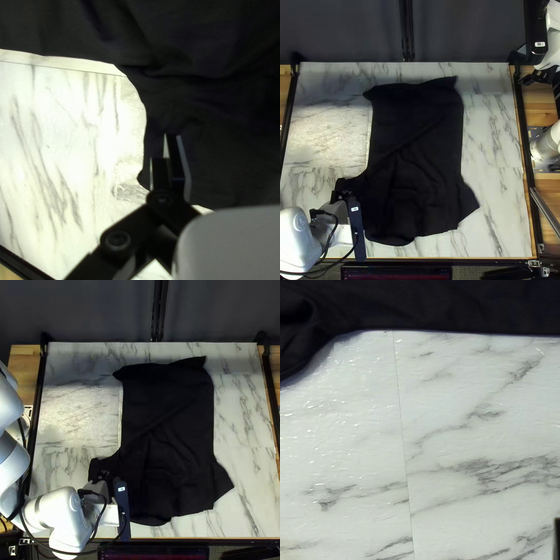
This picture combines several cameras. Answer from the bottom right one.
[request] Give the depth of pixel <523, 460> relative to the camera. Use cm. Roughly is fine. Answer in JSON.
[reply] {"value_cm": 54}
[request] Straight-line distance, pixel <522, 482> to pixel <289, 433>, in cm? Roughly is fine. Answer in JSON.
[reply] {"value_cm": 22}
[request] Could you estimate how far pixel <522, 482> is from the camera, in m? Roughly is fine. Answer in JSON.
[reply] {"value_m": 0.54}
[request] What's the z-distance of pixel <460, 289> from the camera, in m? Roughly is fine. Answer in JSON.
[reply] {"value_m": 0.54}
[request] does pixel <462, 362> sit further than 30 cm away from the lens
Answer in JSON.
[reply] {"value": true}
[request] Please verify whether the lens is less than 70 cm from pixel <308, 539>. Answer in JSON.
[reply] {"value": true}
